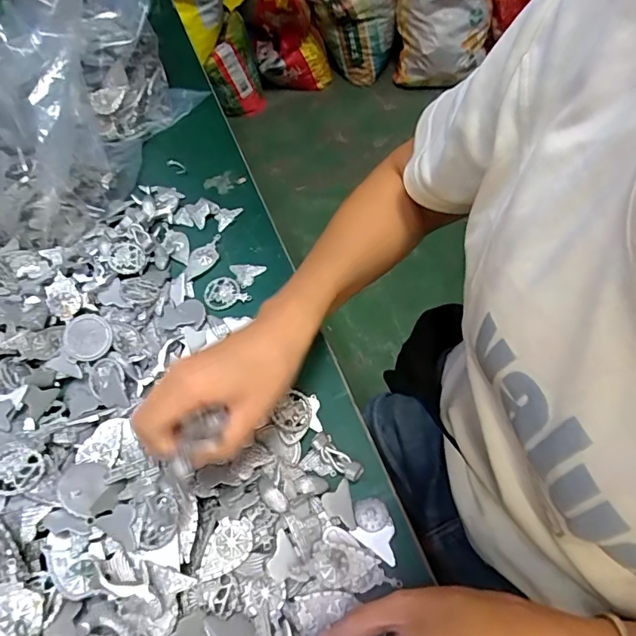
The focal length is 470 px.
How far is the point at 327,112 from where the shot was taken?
1732 millimetres

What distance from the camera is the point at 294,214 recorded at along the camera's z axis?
1.415 meters

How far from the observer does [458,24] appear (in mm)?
1573

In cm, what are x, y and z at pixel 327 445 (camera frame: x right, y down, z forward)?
(0.7, 9.9, 36.3)

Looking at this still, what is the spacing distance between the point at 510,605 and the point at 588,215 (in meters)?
0.232

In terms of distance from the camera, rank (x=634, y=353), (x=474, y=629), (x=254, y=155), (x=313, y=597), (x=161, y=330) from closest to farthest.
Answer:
(x=634, y=353), (x=474, y=629), (x=313, y=597), (x=161, y=330), (x=254, y=155)

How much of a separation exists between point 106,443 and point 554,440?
306 mm

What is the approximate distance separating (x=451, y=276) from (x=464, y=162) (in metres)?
0.955

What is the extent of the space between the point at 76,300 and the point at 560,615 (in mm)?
437

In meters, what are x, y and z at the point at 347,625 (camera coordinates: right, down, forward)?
(0.018, 0.186, 0.284)

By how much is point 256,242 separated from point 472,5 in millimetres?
1549

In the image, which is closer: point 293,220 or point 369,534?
point 369,534

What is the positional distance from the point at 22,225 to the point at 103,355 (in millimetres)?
179

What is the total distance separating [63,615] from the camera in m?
0.283

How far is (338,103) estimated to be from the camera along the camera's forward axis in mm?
1754

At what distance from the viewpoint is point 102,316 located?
417 mm

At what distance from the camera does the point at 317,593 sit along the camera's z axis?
307mm

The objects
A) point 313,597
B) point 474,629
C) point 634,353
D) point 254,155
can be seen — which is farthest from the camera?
point 254,155

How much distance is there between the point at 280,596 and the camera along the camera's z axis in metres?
0.309

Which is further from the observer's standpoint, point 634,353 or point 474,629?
point 474,629

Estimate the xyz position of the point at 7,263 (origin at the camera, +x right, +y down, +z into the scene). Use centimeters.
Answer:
(-29.7, -5.2, 44.7)

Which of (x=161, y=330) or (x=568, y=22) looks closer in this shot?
(x=568, y=22)

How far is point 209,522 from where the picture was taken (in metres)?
0.318
